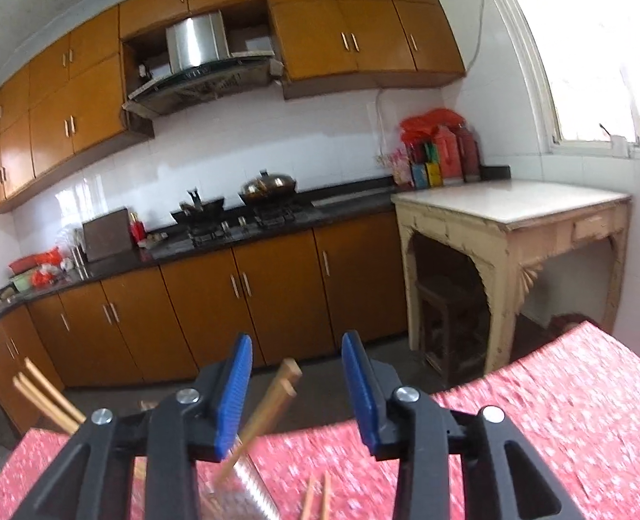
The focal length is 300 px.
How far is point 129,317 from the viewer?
4.071ft

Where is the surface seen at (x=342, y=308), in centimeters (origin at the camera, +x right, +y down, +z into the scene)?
(10.8, 22.9, 139.5)

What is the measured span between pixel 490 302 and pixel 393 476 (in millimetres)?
550

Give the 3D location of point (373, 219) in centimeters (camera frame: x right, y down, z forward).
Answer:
(24.0, -18.1, 129.9)

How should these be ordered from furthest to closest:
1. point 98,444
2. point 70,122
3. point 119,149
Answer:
1. point 119,149
2. point 70,122
3. point 98,444

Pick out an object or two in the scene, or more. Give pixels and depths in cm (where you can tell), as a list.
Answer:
- red flowered tablecloth (539,435)
- metal mesh holder (244,506)
- cream side table (515,215): 56.6 cm

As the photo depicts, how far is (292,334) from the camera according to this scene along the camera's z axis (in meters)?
1.39

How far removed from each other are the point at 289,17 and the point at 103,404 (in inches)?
93.28

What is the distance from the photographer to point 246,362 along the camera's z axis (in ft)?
0.33

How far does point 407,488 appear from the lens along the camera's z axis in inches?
1.82

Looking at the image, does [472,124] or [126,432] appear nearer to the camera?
[126,432]

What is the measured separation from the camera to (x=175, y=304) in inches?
49.74

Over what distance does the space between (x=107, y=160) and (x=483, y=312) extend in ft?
7.70

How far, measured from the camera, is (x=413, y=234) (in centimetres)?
117.9

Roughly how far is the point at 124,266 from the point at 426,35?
2.09 meters

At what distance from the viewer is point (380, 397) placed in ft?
0.25

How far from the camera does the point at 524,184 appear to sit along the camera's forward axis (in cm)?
103.1

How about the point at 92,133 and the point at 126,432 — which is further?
the point at 92,133
